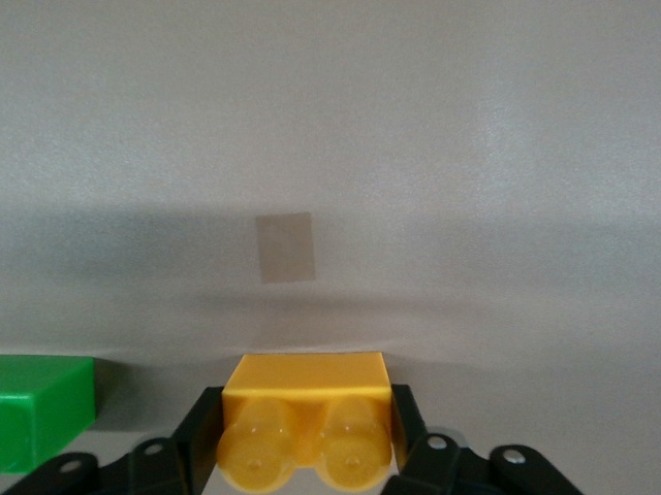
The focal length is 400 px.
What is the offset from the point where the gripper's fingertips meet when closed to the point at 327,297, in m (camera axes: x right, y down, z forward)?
(0.008, -0.042, 0.015)

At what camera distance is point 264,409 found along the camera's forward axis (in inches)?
5.35

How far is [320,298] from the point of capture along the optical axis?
179 mm

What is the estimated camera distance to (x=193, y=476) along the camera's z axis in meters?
0.122

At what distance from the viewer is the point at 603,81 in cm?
17.1

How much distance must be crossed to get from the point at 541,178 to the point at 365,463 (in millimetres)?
138

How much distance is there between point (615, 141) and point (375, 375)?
146mm

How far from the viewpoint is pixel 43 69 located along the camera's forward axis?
0.167m

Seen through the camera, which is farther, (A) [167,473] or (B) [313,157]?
(B) [313,157]

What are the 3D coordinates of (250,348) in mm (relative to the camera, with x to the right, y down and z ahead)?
(-38, 43, 181)

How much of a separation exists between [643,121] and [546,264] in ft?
0.244

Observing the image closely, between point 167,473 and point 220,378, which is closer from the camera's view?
point 167,473

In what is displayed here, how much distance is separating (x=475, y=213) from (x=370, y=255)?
50 mm

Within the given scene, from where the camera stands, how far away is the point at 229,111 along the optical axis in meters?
0.170

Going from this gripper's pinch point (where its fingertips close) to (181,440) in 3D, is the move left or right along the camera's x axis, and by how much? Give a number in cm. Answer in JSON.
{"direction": "left", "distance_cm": 3.5}

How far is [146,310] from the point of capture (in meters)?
0.178

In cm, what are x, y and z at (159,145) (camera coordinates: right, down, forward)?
(-7.5, -4.6, 17.1)

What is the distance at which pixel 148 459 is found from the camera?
4.22 inches

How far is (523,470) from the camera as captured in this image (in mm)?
98

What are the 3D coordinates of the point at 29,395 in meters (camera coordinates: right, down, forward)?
(-0.111, 0.052, 0.144)

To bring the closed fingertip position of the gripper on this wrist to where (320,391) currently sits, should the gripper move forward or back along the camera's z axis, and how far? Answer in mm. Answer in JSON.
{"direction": "back", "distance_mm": 21}

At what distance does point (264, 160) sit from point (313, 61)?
0.047 meters

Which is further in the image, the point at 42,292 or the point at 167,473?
the point at 42,292

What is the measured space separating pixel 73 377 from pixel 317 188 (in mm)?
130

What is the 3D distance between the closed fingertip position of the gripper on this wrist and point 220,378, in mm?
45
